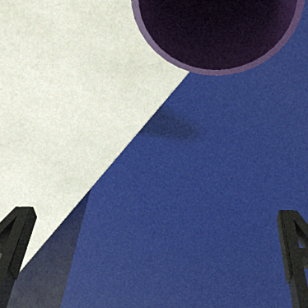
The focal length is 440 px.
The spot at pixel [109, 3] appears at a camera distance of 299mm.
Measured point to point, the spot at pixel [287, 10] and the spot at pixel [214, 69] are 40mm apart.
As the crow flies, the spot at pixel [95, 206] to the mug at pixel [206, 3] is 1826mm.
The mug at pixel [206, 3] and the spot at pixel [127, 147] differ in depth, and the closer of them is the mug at pixel [206, 3].
Along the camera's viewing axis, the spot at pixel [113, 282] is 2496mm out.
